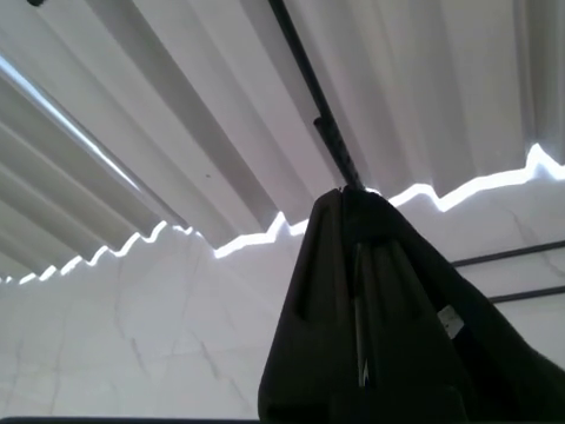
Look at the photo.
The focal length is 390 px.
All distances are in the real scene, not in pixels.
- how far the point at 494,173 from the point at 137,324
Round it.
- Close to 1.5 m.
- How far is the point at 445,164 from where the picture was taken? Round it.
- The depth is 1.3 m.
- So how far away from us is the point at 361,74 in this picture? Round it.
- That's 1.1 m.
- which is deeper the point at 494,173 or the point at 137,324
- The point at 137,324 is deeper.
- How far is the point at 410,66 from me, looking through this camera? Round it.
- 1.1 m.
